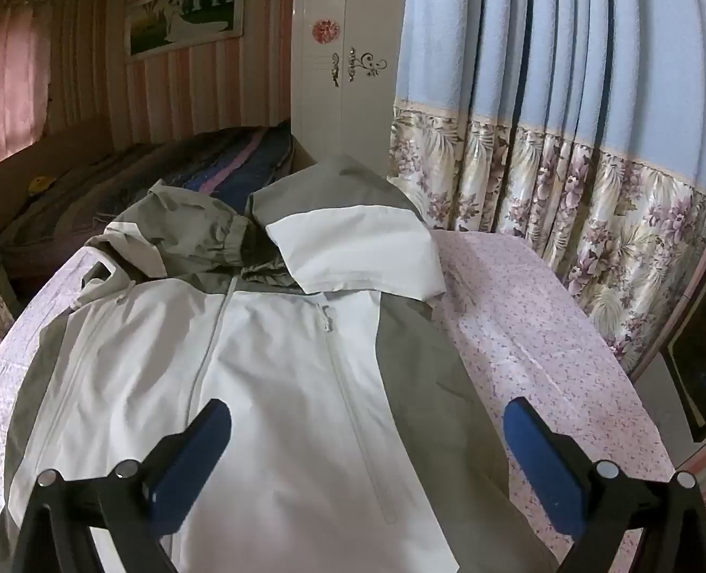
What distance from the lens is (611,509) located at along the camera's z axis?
0.140 feet

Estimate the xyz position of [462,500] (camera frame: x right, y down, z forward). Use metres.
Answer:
(0.076, 0.151, 0.188)

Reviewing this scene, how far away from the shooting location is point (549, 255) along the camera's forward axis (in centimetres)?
65.4

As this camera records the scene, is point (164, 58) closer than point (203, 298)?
No

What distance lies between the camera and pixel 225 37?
2283mm

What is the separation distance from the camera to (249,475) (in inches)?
8.94

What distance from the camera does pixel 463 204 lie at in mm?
611

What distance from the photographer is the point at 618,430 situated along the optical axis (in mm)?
253

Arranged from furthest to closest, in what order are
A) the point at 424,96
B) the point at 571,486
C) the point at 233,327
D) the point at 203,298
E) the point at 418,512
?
1. the point at 424,96
2. the point at 203,298
3. the point at 233,327
4. the point at 418,512
5. the point at 571,486

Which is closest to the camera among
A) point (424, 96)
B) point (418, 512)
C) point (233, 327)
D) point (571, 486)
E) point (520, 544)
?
point (571, 486)

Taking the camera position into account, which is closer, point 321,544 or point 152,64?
point 321,544

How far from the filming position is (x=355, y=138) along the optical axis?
2507 mm

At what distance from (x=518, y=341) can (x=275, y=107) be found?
124.86 inches

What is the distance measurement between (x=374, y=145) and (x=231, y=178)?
1418 mm

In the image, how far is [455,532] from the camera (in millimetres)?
172

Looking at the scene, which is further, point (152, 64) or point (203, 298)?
point (152, 64)

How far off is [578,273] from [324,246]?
579 millimetres

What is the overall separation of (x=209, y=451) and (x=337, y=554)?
0.618 ft

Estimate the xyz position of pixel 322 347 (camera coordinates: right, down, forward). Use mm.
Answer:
(-36, 70, 375)

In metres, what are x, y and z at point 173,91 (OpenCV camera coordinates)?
(-1.817, -1.989, 2.544)

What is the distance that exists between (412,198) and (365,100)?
210.2cm

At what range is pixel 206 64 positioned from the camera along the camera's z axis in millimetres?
2443

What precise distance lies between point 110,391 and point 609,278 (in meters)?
1.017
